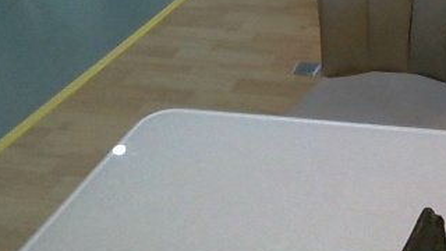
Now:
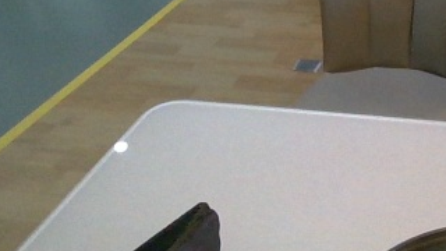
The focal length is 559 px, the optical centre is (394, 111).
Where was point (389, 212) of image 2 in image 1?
[386, 225]
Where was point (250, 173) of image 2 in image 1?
[245, 184]
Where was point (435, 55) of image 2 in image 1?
[434, 59]
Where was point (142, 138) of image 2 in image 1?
[136, 148]
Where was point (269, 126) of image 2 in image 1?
[265, 135]
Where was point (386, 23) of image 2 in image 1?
[385, 27]
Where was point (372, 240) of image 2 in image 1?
out of view
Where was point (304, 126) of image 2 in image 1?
[300, 135]
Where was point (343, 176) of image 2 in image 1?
[340, 187]
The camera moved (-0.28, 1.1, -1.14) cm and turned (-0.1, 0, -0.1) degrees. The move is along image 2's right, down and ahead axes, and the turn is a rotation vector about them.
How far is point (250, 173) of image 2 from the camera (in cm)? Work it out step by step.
In image 1: (245, 184)
Lens distortion: small
Without the rotation = (245, 184) rotated by (0.1, 0, 0.1) degrees = (245, 183)
Parallax in y = 183 - 173 = 10 px
Pixels from centre = 183 - 111 = 72 px
Depth = (focal length * move down - pixels from centre * move ahead) / parallax = (559 * 1.1 - 72 * (-1.14)) / 10 = (614.9 - (-82.08)) / 10 = 696.98 / 10 = 69.7 cm
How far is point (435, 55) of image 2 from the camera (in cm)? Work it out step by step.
In image 1: (434, 59)
Lens distortion: small
Without the rotation = (434, 59) rotated by (0.1, 0, 0.1) degrees = (434, 58)
Parallax in y = 58 - 55 = 3 px, too small to triangulate
Estimated depth: about 153.9 cm
